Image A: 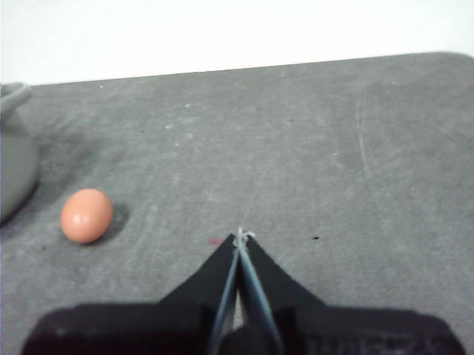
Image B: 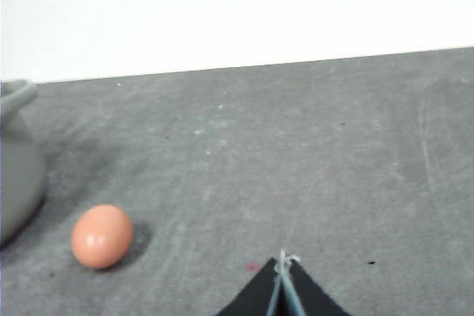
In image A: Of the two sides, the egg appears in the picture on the left.
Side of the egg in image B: left.
